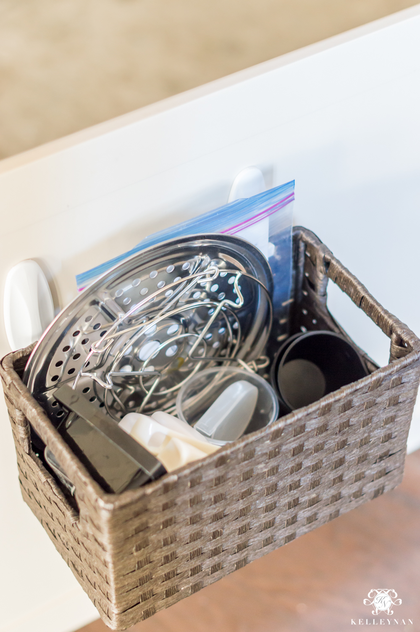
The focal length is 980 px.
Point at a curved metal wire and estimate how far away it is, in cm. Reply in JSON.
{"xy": [153, 322], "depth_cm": 73.6}
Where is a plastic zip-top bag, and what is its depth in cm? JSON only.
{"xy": [246, 225], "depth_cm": 76.7}
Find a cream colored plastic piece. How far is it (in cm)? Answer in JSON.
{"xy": [166, 439], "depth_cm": 72.3}
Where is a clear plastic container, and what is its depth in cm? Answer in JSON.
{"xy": [215, 388], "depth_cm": 82.7}
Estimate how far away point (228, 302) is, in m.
0.791
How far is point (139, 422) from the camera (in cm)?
72.5
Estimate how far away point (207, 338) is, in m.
0.817
